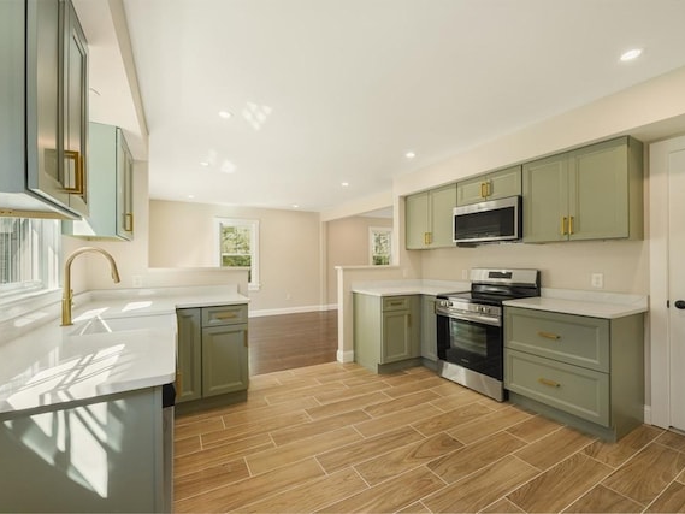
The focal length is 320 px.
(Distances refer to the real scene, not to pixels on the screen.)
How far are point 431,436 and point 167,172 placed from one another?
4.43 metres

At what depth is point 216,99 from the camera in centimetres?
240

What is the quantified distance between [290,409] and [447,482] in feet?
4.40

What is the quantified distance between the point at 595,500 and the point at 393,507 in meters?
1.07

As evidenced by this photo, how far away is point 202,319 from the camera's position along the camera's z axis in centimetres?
265

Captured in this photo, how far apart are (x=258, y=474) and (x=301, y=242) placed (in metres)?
5.89

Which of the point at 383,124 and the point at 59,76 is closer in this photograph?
the point at 59,76

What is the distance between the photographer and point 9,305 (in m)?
1.51

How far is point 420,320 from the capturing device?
371 cm

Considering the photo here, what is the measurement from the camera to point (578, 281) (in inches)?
112

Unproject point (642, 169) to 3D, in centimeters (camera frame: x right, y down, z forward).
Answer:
(233, -68, 245)

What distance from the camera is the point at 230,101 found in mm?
2435

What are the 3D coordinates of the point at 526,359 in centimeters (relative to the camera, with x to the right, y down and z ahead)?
(152, 85, 261)

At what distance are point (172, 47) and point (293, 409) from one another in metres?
2.68

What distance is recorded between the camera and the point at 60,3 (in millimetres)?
1106

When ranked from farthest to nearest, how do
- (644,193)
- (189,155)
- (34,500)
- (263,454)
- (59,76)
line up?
(189,155)
(644,193)
(263,454)
(59,76)
(34,500)

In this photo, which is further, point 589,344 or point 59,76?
point 589,344

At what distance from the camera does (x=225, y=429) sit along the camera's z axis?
238 centimetres

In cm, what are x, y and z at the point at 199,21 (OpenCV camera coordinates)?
(-73, -120, 161)

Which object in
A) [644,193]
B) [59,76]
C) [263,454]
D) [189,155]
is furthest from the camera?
[189,155]

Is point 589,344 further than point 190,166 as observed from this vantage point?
No

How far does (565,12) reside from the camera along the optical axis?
156 centimetres

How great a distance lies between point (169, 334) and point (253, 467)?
1.02m
